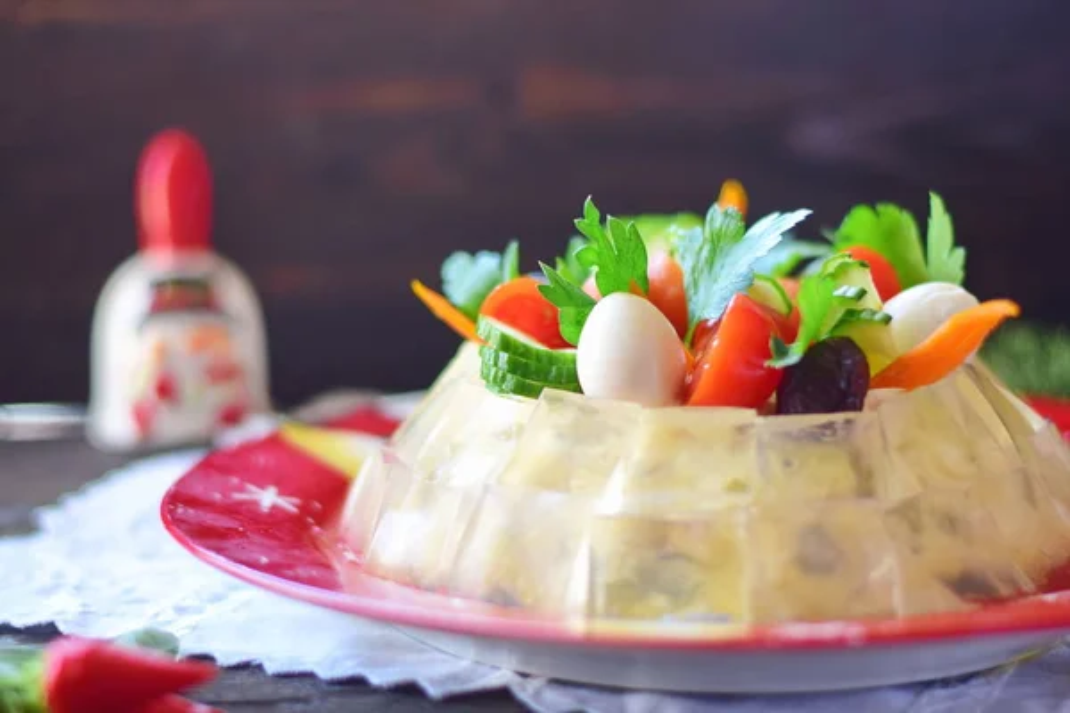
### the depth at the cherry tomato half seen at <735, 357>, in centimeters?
Looks like 47.5 centimeters.

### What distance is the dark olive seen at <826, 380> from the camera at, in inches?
Roughly 18.5 inches.

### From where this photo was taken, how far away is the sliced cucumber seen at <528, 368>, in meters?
Close to 0.499 meters.

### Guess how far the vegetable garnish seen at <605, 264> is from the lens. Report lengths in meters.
It's about 0.500 meters away.

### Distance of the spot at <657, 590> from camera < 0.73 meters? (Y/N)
Y

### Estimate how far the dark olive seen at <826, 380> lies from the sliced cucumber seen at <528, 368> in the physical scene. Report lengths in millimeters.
My estimate is 80 millimeters.

